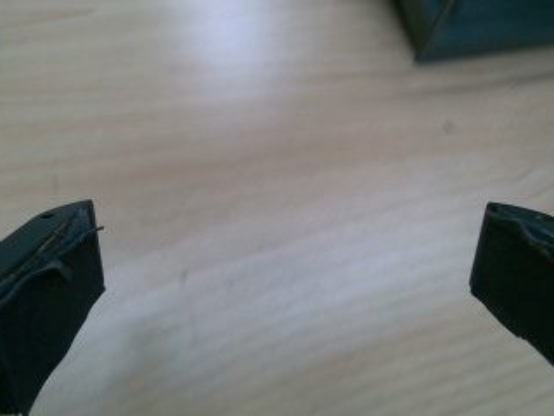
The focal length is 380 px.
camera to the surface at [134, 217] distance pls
15.2 centimeters

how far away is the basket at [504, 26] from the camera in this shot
22.4 centimeters

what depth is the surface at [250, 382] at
12.9 centimeters

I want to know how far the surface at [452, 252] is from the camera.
16.6 centimeters

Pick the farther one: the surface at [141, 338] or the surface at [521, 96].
the surface at [521, 96]

